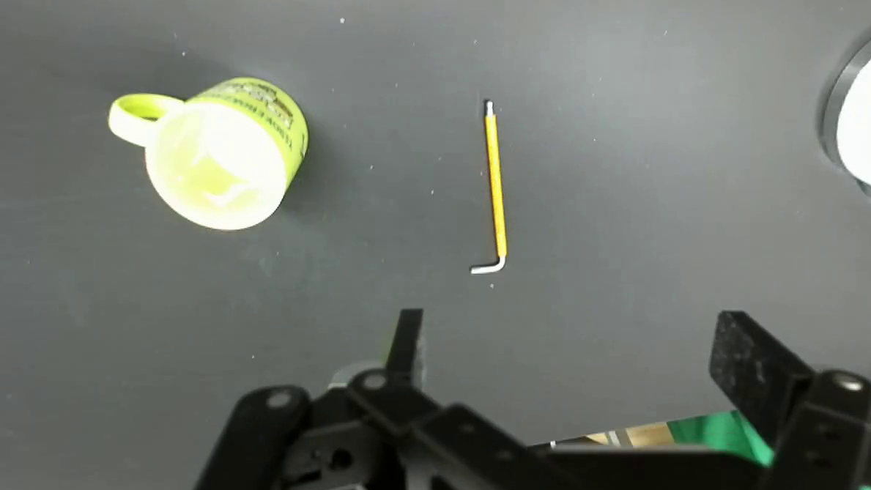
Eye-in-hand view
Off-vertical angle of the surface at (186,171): 60 degrees
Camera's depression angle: 63 degrees
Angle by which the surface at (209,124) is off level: 20 degrees
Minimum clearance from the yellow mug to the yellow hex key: 6 inches
